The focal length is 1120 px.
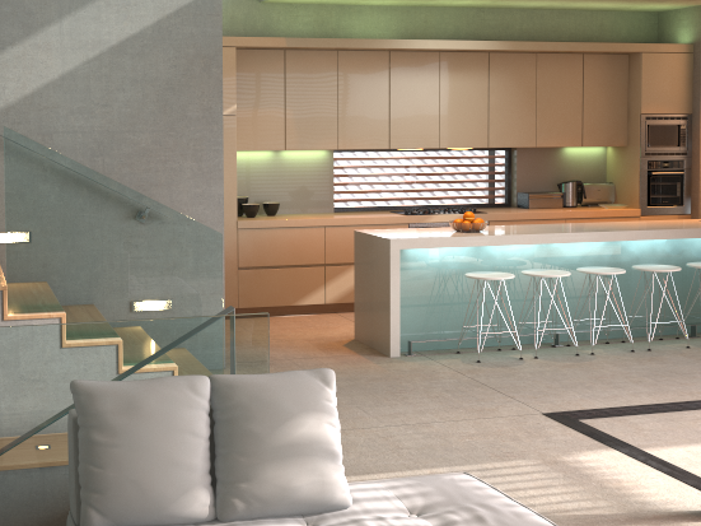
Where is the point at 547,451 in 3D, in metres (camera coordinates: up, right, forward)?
(-1.00, 1.05, 6.20)

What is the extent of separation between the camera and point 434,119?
11.0 m

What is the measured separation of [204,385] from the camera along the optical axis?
3.96 metres

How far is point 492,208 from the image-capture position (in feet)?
38.6

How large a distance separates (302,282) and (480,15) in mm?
3371

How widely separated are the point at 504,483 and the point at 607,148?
7129 mm

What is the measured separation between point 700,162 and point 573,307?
127 inches

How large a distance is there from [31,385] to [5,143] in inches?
91.0

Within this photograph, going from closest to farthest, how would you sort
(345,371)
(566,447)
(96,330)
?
(96,330) < (566,447) < (345,371)

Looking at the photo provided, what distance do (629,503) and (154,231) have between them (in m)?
3.01

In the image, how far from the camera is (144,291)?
6.60 metres

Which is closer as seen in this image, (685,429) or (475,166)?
(685,429)

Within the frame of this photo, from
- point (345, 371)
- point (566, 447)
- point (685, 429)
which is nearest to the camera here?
point (566, 447)

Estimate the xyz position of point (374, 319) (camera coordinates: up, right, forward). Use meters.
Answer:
(-0.43, 0.18, 8.91)

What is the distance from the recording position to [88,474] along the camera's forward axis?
12.3 feet

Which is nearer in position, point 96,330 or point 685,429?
point 96,330

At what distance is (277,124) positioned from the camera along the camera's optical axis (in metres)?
10.5

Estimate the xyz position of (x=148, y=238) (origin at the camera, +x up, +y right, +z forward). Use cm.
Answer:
(14, -119, 657)

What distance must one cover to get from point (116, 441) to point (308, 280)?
22.2 feet

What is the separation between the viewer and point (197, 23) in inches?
309

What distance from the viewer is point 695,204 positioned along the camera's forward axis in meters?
11.7

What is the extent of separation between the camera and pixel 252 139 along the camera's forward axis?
1040 cm

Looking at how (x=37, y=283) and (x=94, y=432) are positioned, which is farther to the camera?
(x=37, y=283)
